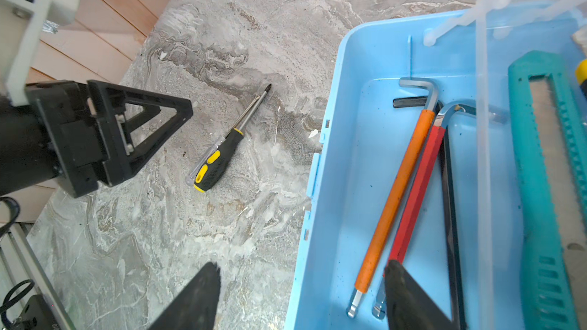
From the wrist camera's view, which side of the orange-sleeved hex key at (385, 222) faces toward the gripper: right or left? left
Is the strip of image to the left of the orange-sleeved hex key at (385, 222) narrower than the strip to its right? no
